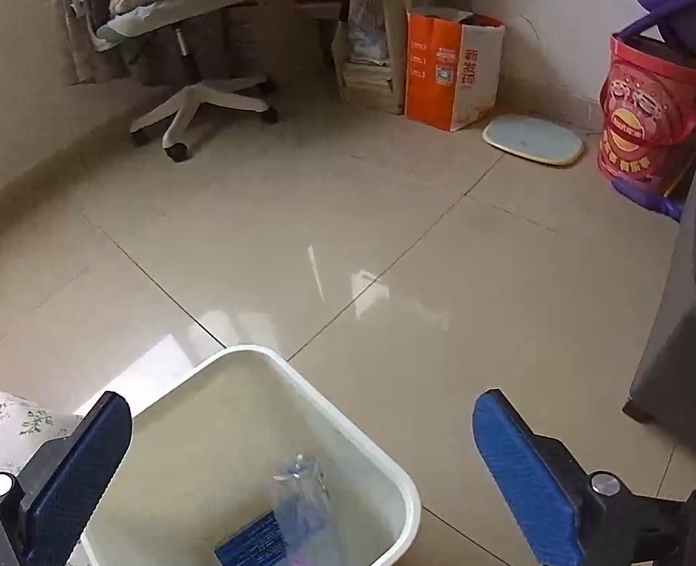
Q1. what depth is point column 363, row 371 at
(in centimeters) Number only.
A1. 63.4

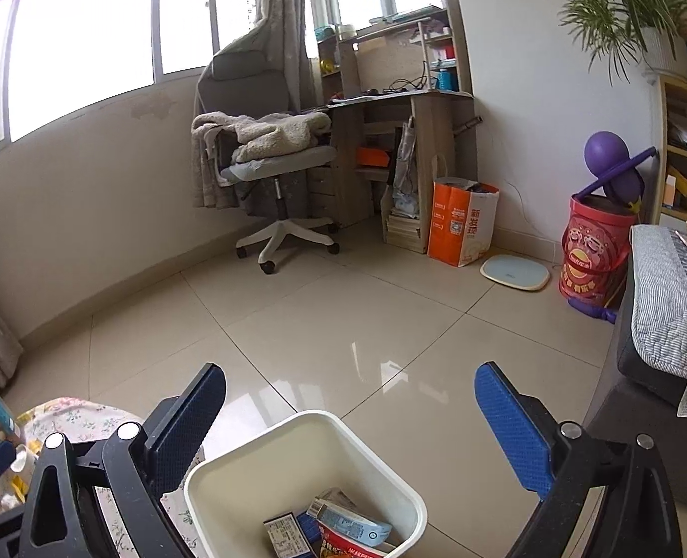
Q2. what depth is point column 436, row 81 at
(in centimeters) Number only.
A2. 117.8

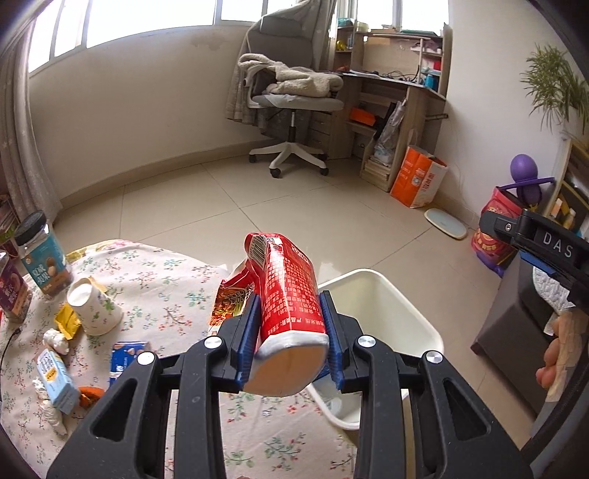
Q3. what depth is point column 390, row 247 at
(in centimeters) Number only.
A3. 89.0

